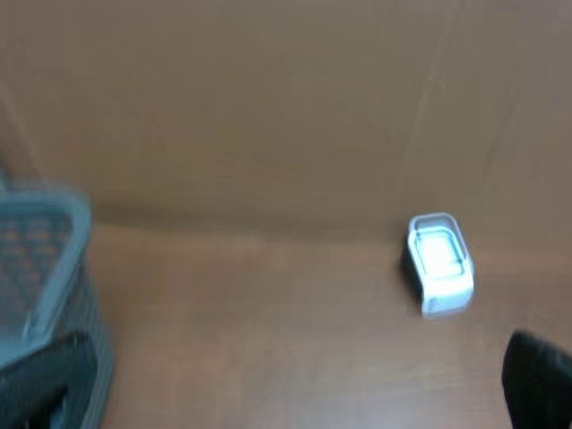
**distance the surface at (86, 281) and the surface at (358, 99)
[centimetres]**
about 43.5 centimetres

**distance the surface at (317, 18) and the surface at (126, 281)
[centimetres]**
about 50.8 centimetres

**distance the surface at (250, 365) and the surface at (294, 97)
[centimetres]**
about 40.0 centimetres

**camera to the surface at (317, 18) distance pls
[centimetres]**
about 50.0 centimetres

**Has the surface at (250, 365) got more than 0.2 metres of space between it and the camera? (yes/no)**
yes

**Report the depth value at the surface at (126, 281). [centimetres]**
about 66.1 centimetres

